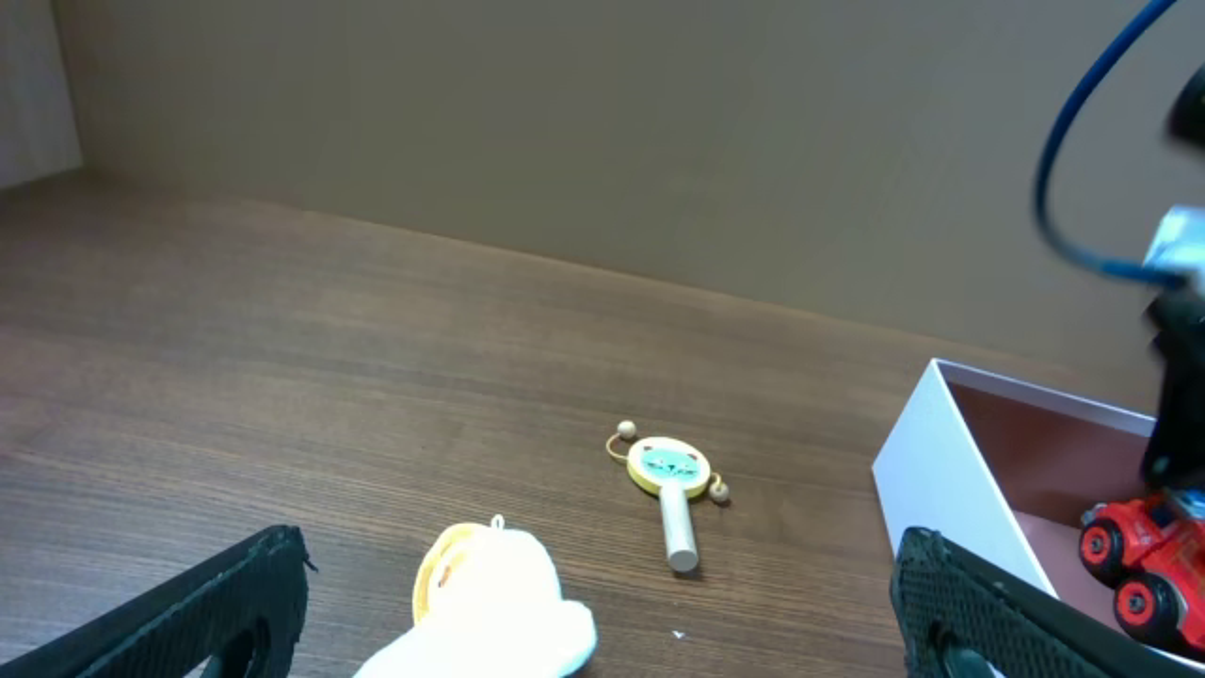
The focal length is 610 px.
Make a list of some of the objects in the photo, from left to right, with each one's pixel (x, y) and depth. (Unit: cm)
white plush toy: [486, 599], 21.1 cm
rattle drum toy: [671, 469], 35.8 cm
white box: [1006, 469], 38.5 cm
red toy truck: [1151, 552], 32.5 cm

